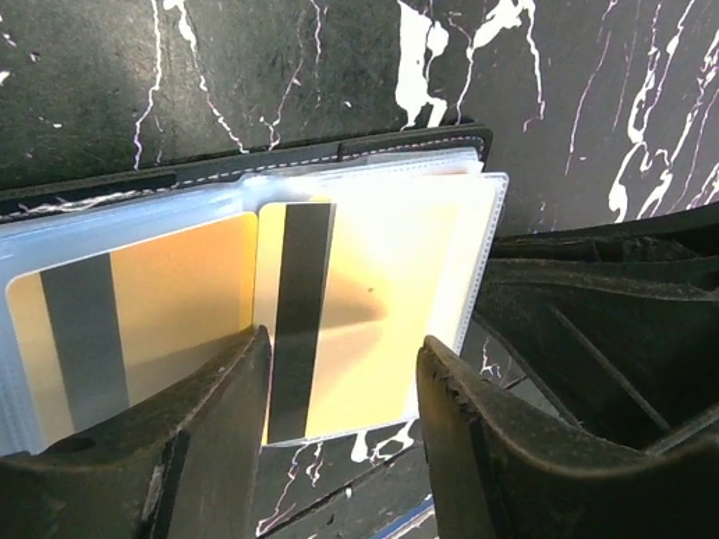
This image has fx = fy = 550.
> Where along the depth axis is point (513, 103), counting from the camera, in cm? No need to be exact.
18
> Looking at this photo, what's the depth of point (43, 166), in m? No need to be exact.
0.10
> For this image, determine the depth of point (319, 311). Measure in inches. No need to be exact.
6
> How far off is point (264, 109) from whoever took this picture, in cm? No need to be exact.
12
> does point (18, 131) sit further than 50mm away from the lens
Yes
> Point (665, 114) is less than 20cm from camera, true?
No
